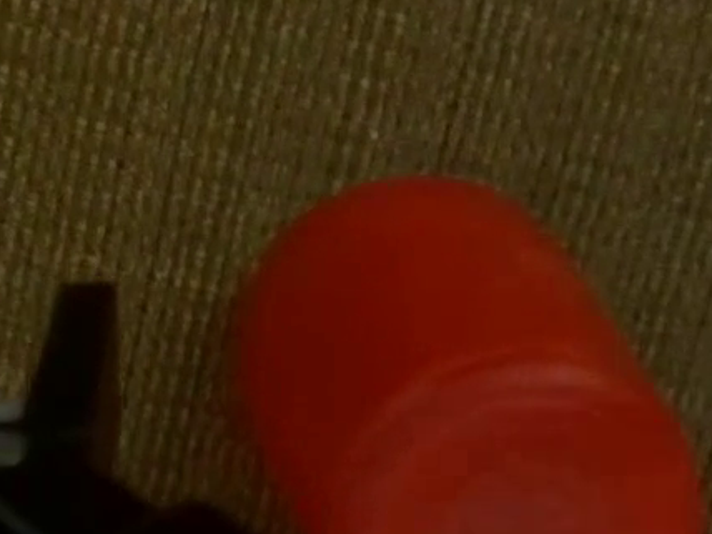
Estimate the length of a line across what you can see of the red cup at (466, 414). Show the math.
Actual span ≈ 5.8 cm
Opposite edges: (292, 510), (619, 331)
Span in the image = √((619 − 292)² + (510 − 331)²) = 373 px
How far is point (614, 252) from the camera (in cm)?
25.8
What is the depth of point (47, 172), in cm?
25.1
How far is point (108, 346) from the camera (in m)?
0.141
